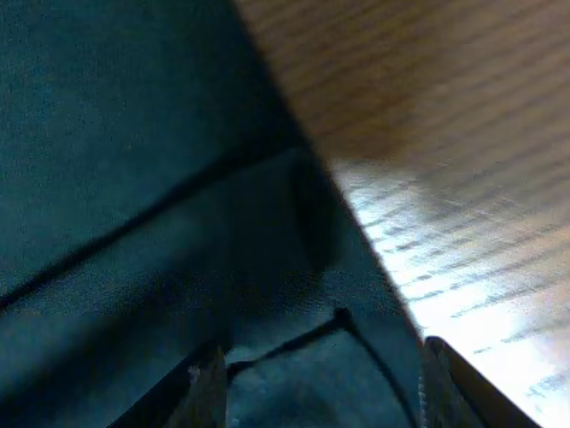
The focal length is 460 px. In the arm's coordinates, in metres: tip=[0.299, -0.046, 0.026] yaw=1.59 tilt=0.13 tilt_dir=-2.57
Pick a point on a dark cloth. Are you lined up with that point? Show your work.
Dark cloth: pixel (115, 227)
Spot straight below the gripper: (330, 287)
Error right in the picture ≈ -0.062 m
Error up in the picture ≈ 0.016 m
Picture right, in the arm's axes = (cos(yaw), sin(yaw)) = (cos(1.59), sin(1.59)) = (-0.019, 1.000)
Picture up, in the arm's axes = (-sin(yaw), cos(yaw)) = (-1.000, -0.019)
Move = error right · picture right + error up · picture up = -0.062 · (-0.019, 1.000) + 0.016 · (-1.000, -0.019) = (-0.015, -0.062) m
New position = tip + move = (0.299, -0.046) + (-0.015, -0.062) = (0.284, -0.108) m
Distance to move = √((-0.015)² + (-0.062)²) = 0.064 m
Lined up (within 0.02 m)? 0.064 ≥ 0.02, so no
